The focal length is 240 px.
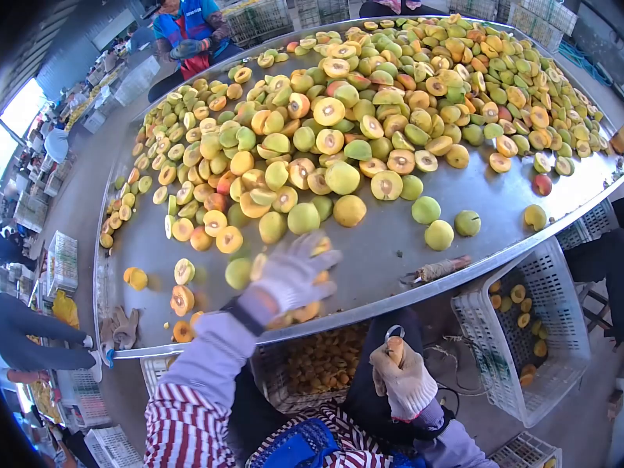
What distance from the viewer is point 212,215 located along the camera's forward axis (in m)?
0.52

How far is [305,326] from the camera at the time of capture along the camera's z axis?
1.249ft

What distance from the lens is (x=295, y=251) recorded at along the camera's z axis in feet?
1.37

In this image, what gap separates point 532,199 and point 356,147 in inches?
18.12

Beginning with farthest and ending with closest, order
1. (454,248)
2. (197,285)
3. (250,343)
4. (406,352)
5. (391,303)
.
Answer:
(197,285) > (454,248) > (391,303) > (250,343) > (406,352)

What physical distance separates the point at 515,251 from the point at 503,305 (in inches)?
19.01

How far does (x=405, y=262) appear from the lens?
425mm

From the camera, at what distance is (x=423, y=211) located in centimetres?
42.7

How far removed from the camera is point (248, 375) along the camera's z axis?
1.726 feet

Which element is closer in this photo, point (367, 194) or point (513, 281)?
point (367, 194)

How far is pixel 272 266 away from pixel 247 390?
0.40m

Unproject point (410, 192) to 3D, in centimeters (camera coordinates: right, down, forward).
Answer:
(19.7, -8.6, 45.1)

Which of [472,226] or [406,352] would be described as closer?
[406,352]

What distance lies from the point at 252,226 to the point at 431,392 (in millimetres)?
480

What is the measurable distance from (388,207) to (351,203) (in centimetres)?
8.5

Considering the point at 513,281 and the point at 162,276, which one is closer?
the point at 162,276

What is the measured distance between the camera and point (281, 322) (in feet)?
1.35

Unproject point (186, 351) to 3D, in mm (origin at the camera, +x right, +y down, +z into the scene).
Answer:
(-172, 154, 261)

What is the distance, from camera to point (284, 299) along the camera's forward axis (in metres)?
0.34

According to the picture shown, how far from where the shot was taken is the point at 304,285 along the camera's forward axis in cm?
37.5

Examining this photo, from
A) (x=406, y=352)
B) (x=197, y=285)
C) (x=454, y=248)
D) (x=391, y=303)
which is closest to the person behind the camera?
(x=406, y=352)

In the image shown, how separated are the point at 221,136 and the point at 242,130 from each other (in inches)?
2.01

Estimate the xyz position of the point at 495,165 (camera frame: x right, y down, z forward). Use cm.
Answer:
(42.2, -16.4, 41.7)
